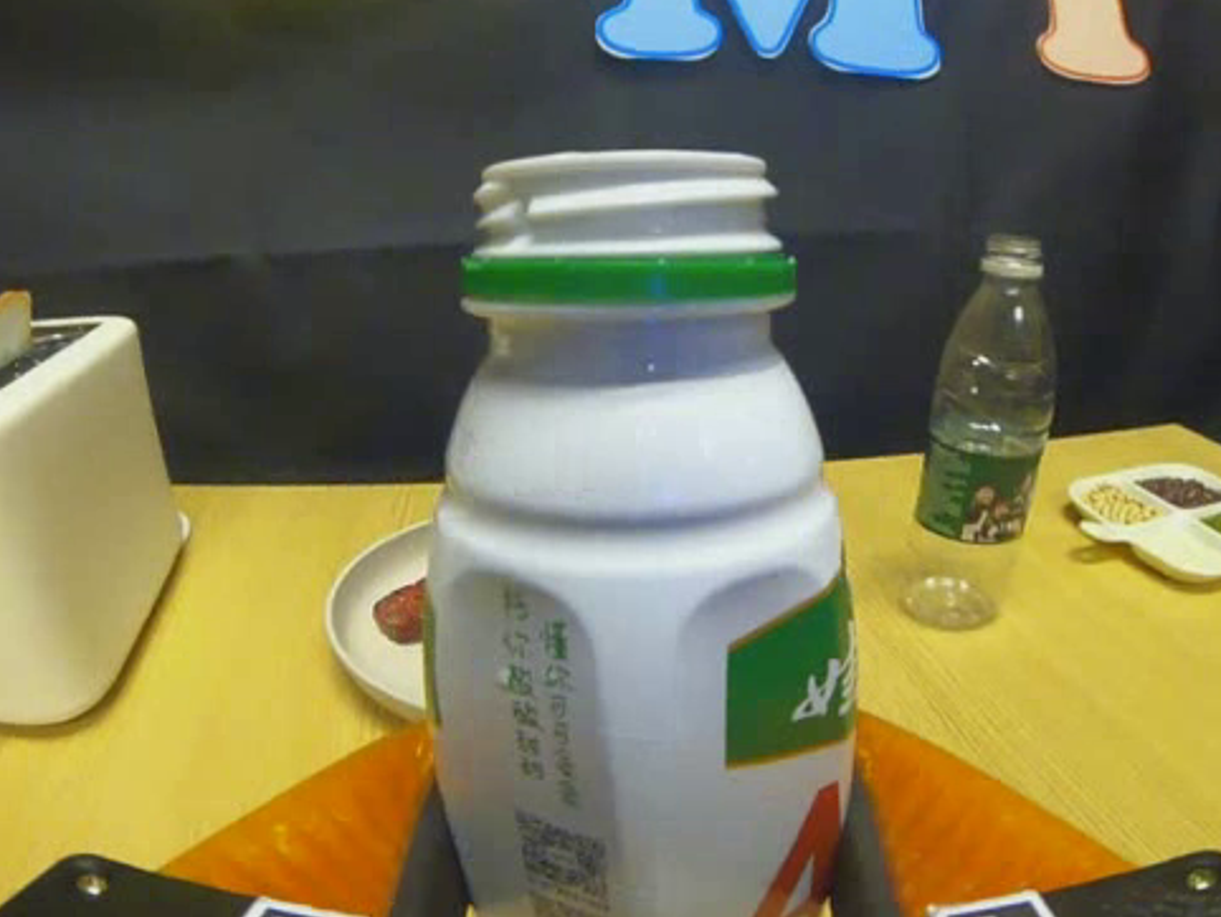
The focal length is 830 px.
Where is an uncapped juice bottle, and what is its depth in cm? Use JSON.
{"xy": [637, 634], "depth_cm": 8.0}
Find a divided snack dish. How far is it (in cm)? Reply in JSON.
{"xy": [1189, 523], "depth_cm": 48.1}
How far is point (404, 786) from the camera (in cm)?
10.7
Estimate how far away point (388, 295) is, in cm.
59.9
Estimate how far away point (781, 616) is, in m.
0.086
